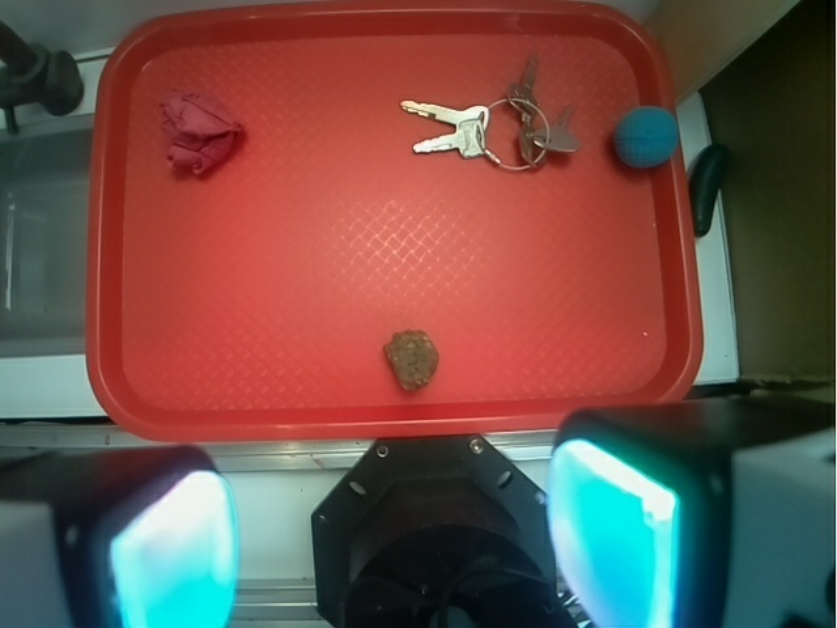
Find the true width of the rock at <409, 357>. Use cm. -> approximately 3.2 cm
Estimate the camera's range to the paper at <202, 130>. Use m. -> approximately 0.281 m
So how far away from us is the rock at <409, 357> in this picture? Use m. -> approximately 0.267 m
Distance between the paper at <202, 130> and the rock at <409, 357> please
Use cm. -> approximately 20.5 cm
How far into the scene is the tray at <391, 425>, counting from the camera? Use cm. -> approximately 27.4 cm
